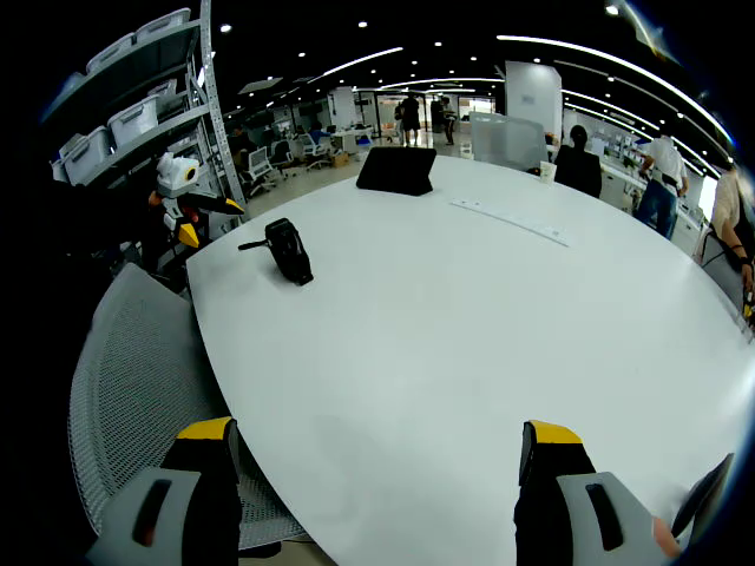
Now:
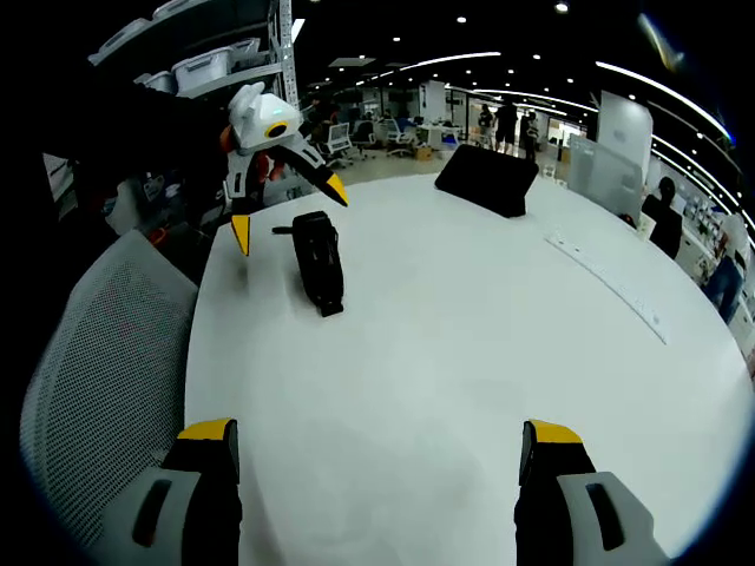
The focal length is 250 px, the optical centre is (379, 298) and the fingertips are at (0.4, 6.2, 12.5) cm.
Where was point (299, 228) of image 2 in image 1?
[269, 233]
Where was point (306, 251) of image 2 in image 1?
[279, 246]
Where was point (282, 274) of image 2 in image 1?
[260, 271]
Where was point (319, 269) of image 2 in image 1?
[291, 259]
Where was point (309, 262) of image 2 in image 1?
[283, 252]
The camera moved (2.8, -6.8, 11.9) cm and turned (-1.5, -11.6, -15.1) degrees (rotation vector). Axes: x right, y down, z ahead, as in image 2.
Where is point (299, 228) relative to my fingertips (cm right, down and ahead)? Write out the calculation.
Match in image 1: (269, 233)
Lens distortion: too large to triangulate
Depth ≈ 25.5 cm
Right of the camera ≈ -8.8 cm
Down from the camera ≈ -7.7 cm
Offset = (right, down, depth) - fingertips = (-8.8, -7.7, 25.5) - (0.4, 6.2, 12.5) = (-9.2, -13.9, 13.0) cm
Between the fingers? no
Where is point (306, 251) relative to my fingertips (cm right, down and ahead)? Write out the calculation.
Match in image 1: (279, 246)
Lens distortion: too large to triangulate
Depth ≈ 25.5 cm
Right of the camera ≈ -7.8 cm
Down from the camera ≈ -5.0 cm
Offset = (right, down, depth) - fingertips = (-7.8, -5.0, 25.5) - (0.4, 6.2, 12.5) = (-8.2, -11.2, 13.0) cm
Between the fingers? no
